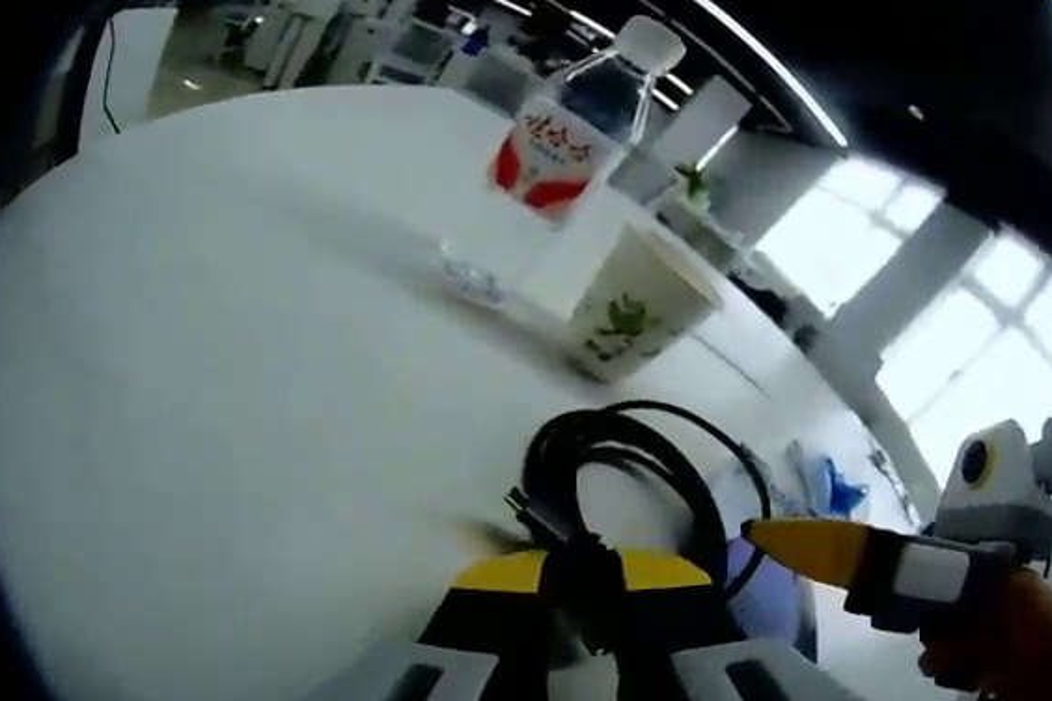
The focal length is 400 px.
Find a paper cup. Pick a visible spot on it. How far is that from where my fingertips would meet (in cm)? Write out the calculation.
Where the fingertips would meet: pixel (563, 535), depth ≈ 12.4 cm
Paper cup: pixel (650, 293), depth ≈ 19.5 cm
Ahead = object depth - fingertip depth = 19.5 - 12.4 = 7.1 cm
Right of the fingertips ≈ 4.2 cm
Down from the fingertips ≈ -9.6 cm
Straight-line distance = sqrt(ahead^2 + right^2 + down^2) = sqrt(7.1^2 + 4.2^2 + (-9.6)^2) = 12.7 cm
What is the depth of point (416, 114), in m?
0.41
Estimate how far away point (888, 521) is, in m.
0.60
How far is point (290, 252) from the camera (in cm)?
14.7
